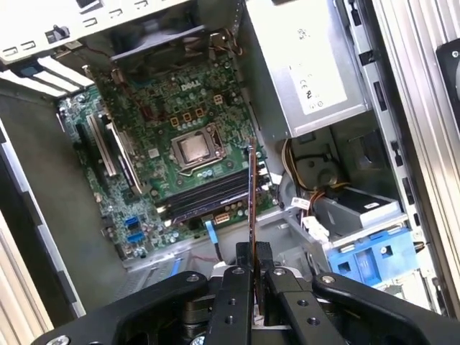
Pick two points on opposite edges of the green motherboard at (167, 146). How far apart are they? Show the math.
Physical span ≈ 24.4 cm
Edges: (85, 174), (250, 119)
Span in pixels = √((250 − 85)² + (174 − 119)²) = 174 px
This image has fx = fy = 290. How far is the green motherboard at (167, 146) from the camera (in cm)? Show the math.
Distance from the camera = focal length × physical span / span in pixels = 290 × 24.4 / 174 = 40.7 cm
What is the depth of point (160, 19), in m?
0.248
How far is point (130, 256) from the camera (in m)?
0.409
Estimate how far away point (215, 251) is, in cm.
40.9
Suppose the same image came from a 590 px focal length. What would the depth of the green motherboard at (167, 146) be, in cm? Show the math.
Distance from the camera = focal length × physical span / span in pixels = 590 × 24.4 / 174 = 82.7 cm
